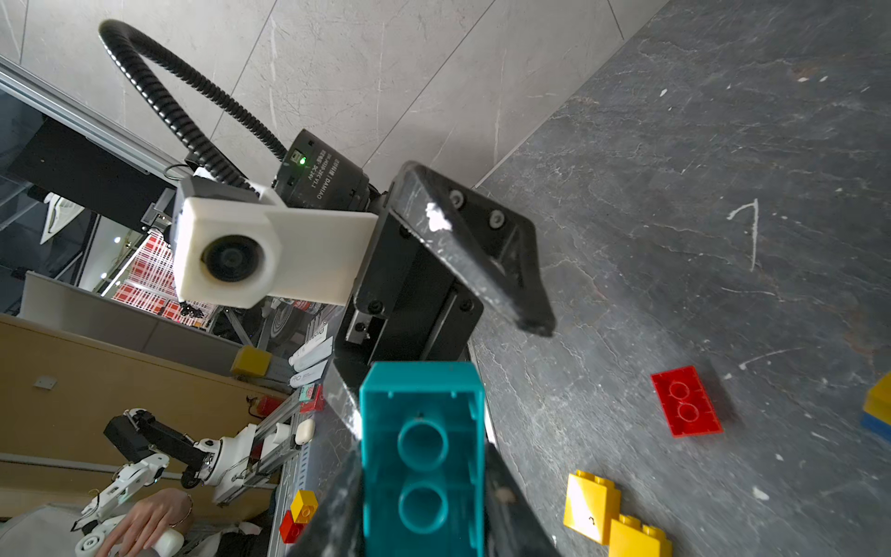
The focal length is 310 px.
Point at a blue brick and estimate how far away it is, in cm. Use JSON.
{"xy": [419, 399], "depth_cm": 7.7}
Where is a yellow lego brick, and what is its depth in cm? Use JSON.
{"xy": [623, 536], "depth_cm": 23.6}
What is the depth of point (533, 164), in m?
0.54
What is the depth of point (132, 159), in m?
0.56
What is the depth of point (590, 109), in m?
0.50
